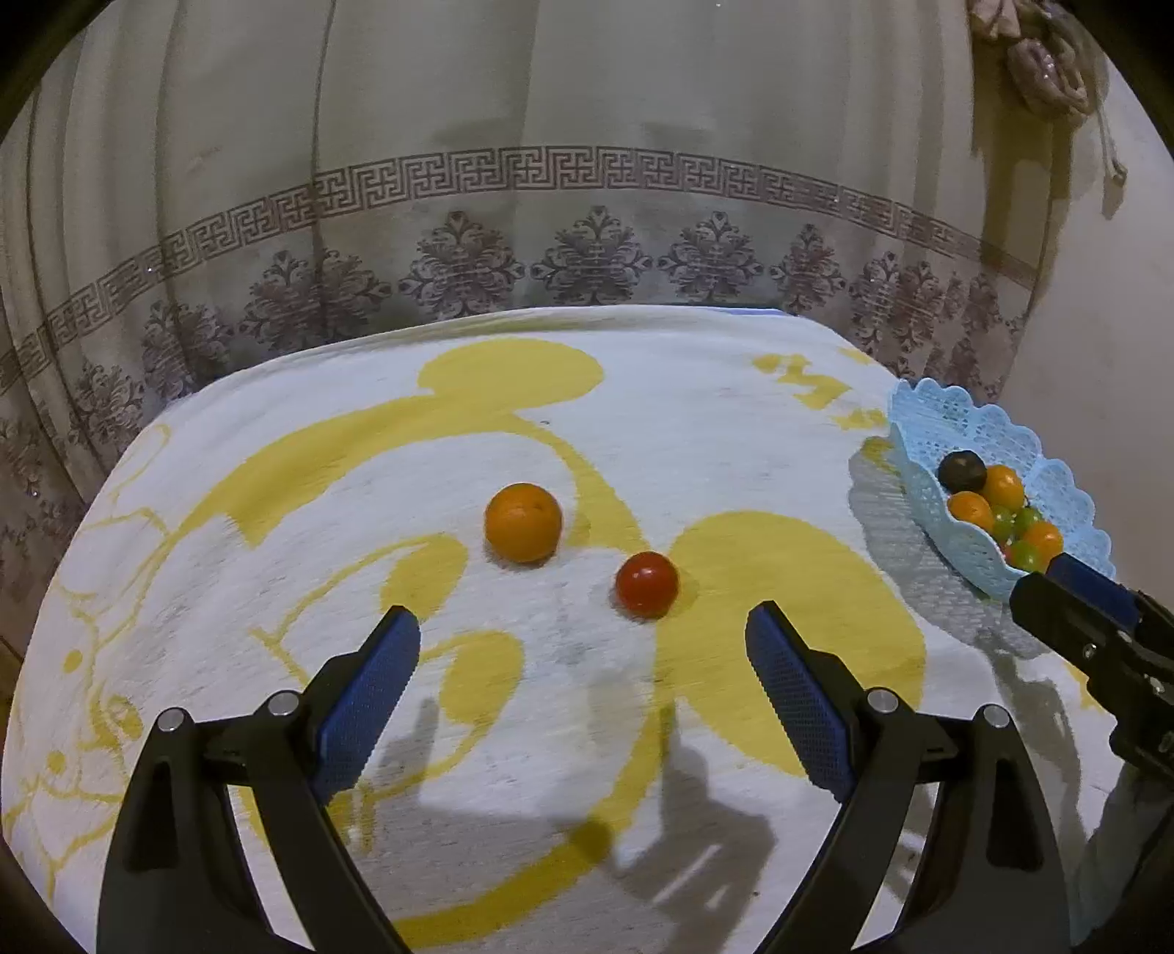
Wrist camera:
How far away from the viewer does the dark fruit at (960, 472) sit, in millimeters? About 243 mm
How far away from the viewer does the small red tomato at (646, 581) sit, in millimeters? About 192 mm
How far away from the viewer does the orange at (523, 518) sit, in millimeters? About 211 mm
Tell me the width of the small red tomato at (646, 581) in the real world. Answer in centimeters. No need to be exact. About 3 cm
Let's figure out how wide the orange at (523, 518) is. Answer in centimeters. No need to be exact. About 4 cm
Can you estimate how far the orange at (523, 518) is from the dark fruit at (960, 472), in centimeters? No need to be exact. About 31 cm
